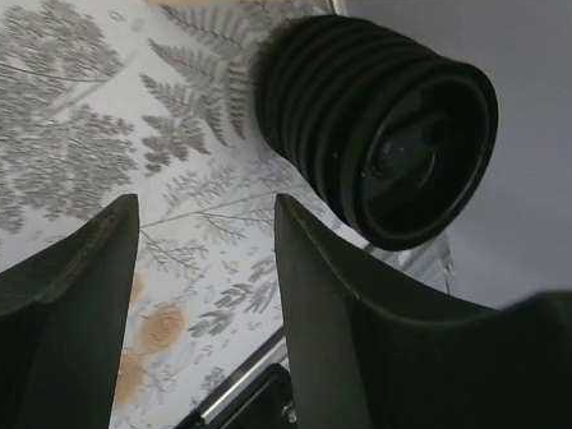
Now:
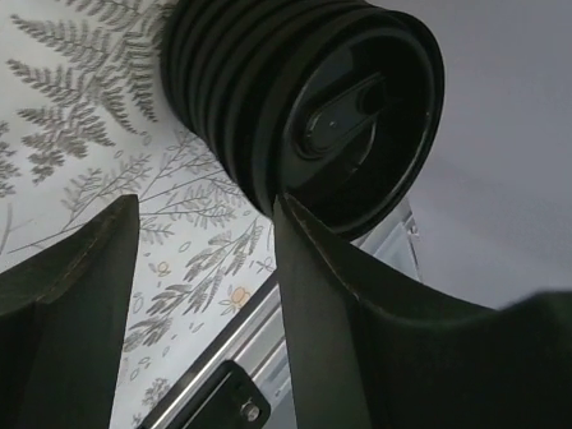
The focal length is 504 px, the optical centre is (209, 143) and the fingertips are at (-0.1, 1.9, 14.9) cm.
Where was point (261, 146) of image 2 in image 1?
[350, 164]
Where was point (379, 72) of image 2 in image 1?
[441, 110]
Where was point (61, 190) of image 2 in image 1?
[165, 186]
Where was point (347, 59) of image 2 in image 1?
[418, 98]
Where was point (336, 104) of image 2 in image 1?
[405, 133]
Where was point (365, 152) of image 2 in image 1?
[427, 175]
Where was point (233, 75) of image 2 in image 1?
[326, 103]
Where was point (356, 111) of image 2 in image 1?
[422, 141]
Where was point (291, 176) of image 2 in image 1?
[368, 190]
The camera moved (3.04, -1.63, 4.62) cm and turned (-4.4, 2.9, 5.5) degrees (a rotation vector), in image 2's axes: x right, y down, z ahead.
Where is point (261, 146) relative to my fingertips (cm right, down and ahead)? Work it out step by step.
Same point in image 1: (350, 164)
Lens distortion: small
Without the rotation = (350, 164) rotated by (4.4, -2.9, -5.5) degrees = (322, 113)
Parallax in x = 322 − 261 = 61 px
Pixels from centre = 322 − 209 = 113 px
Depth = (focal length × move right − pixels from centre × move ahead) ÷ parallax = (504 × 3.04 − 113 × 4.62) ÷ 61 = (1532.16 − 522.06) ÷ 61 = 1010.1 ÷ 61 = 16.6 cm
Right of the camera = (x − centre x) × depth ÷ focal length = (261 − 209) × 16.6 ÷ 504 = 1.7 cm
Down from the camera = (y − centre y) × depth ÷ focal length = (146 − 143) × 16.6 ÷ 504 = 0.1 cm
From the fingertips = (right, down, depth) − fingertips = (1.7, 0.1, 16.6) − (-0.1, 1.9, 14.9) = (1.8, -1.8, 1.7) cm
Would the fingertips close on that exact spot? no
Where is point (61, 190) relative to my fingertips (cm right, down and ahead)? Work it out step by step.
Same point in image 1: (165, 186)
Lens distortion: small
Without the rotation = (165, 186) rotated by (4.4, -2.9, -5.5) degrees = (142, 153)
Parallax in x = 142 − 61 = 81 px
Pixels from centre = 142 − 209 = -67 px
Depth = (focal length × move right − pixels from centre × move ahead) ÷ parallax = (504 × 3.04 − (-67) × 4.62) ÷ 81 = (1532.16 − (-309.54)) ÷ 81 = 1841.7 ÷ 81 = 22.7 cm
Right of the camera = (x − centre x) × depth ÷ focal length = (61 − 209) × 22.7 ÷ 504 = -6.7 cm
Down from the camera = (y − centre y) × depth ÷ focal length = (190 − 143) × 22.7 ÷ 504 = 2.1 cm
From the fingertips = (right, down, depth) − fingertips = (-6.7, 2.1, 22.7) − (-0.1, 1.9, 14.9) = (-6.6, 0.2, 7.8) cm
Would the fingertips close on that exact spot? no
